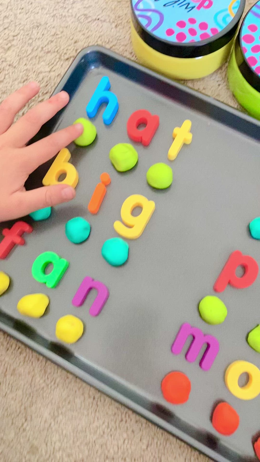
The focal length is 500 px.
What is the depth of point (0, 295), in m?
0.411
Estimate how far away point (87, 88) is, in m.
0.456
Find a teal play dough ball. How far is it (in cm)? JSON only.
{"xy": [115, 251], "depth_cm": 40.5}
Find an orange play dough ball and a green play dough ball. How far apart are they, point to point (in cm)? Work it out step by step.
Orange play dough ball: pixel (176, 387), depth ≈ 38.2 cm
Green play dough ball: pixel (123, 156), depth ≈ 41.8 cm
Gap in the image plane ≈ 18.6 cm
Depth gap = 41.8 − 38.2 = 3.6 cm
Total distance = √(gap in the image plane² + depth gap²) = √(18.6² + 3.6²) = 18.9 cm
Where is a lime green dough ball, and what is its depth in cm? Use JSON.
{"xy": [212, 310], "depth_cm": 39.4}
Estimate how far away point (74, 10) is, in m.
0.505
